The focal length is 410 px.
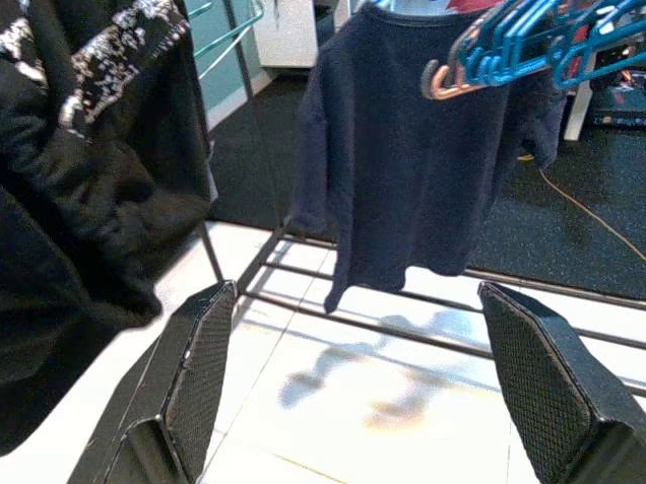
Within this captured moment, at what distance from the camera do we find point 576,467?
0.244 feet

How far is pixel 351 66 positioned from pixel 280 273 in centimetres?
73.9

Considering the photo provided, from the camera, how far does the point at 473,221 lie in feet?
2.13

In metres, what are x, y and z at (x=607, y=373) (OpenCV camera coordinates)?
(0.052, 0.024, 0.076)

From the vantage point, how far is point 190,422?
7.7 centimetres

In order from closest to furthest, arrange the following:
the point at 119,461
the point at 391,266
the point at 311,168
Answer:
the point at 119,461, the point at 311,168, the point at 391,266

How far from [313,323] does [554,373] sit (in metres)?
0.94

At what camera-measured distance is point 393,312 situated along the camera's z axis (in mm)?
992

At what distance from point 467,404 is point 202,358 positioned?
0.84 metres

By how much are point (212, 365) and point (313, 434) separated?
0.79 m

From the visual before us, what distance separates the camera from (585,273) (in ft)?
3.48

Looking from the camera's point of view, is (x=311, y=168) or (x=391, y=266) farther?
(x=391, y=266)

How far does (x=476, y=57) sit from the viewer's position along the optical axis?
1.203 feet

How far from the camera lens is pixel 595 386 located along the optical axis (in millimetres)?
73

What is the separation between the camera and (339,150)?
525mm

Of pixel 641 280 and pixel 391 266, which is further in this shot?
pixel 641 280

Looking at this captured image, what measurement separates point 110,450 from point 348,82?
473mm

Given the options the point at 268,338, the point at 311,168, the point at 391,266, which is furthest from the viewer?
the point at 268,338

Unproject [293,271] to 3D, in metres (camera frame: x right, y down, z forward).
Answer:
(-0.081, 0.079, 1.117)

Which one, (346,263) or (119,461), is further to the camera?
(346,263)

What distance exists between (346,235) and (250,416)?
469mm

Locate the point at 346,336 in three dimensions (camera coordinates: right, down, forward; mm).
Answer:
(56, 218, 957)

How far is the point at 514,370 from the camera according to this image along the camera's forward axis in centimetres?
9.4
